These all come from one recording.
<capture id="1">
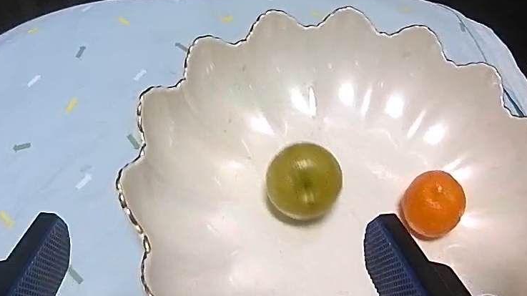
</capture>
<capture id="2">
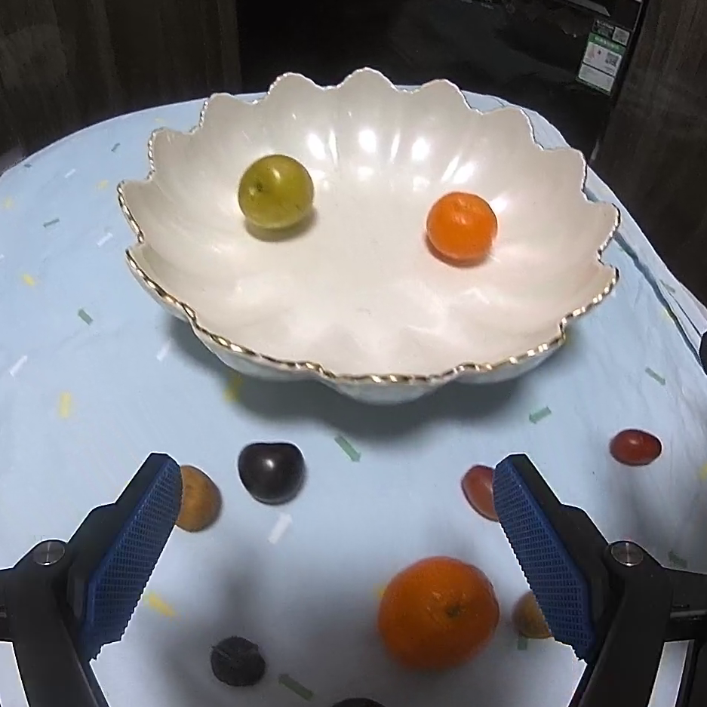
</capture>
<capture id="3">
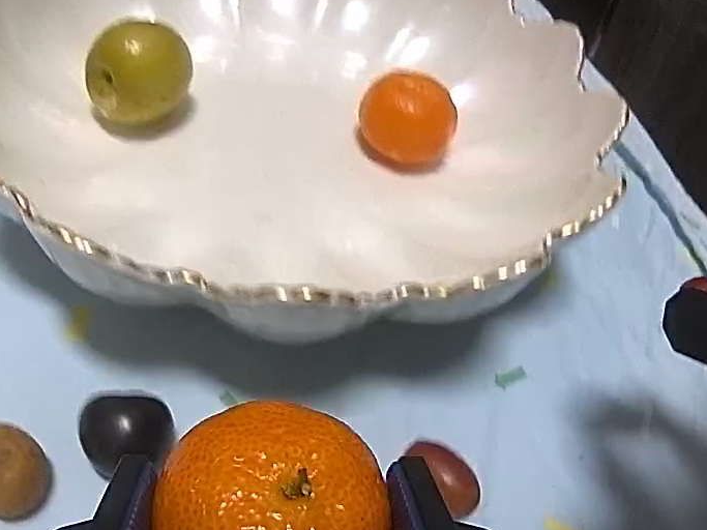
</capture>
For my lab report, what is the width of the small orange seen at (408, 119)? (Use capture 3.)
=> I'd estimate 1.7 inches.
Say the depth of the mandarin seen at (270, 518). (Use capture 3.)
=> Roughly 3.8 inches.
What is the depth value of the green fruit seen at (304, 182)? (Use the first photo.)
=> 10.1 inches.
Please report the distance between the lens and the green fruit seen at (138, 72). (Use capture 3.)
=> Maybe 9.7 inches.
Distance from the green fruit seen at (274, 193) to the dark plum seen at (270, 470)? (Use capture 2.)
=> Best guess: 6.2 inches.
